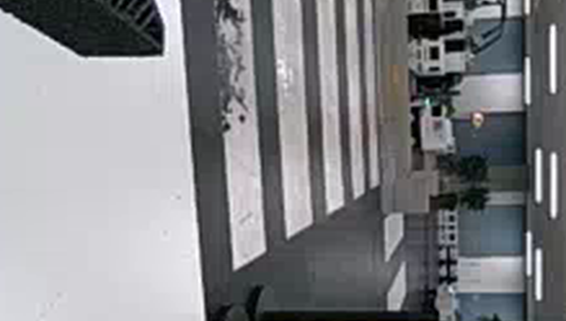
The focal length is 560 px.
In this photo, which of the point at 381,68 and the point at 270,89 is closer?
the point at 270,89

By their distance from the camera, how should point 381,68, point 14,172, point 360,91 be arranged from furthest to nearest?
point 381,68 → point 360,91 → point 14,172

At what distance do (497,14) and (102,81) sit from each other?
11934 mm

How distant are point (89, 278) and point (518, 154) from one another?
11563mm

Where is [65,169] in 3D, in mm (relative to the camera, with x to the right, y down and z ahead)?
(-157, 8, 445)

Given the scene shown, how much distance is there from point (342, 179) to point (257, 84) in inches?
75.39

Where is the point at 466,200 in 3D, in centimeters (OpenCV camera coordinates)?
(377.2, 81.4, 1110.8)

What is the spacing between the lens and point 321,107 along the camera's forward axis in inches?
160.03

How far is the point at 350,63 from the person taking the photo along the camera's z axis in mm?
5097

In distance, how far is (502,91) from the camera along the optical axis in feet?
36.29

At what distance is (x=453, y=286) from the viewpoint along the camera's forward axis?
1127.3 centimetres

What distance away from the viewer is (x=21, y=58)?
0.41 meters

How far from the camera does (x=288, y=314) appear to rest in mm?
2763

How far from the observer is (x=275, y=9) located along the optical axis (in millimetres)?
3221

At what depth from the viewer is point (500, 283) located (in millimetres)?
10761

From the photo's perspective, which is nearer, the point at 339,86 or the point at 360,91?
the point at 339,86

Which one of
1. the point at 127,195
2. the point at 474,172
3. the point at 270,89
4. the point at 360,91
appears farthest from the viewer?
the point at 474,172

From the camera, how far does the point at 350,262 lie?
190.98 inches

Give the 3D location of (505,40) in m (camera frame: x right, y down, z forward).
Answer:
(4.523, -2.464, 11.075)

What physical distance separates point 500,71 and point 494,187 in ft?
7.77

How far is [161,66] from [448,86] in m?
9.83

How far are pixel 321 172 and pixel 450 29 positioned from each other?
6.42 meters
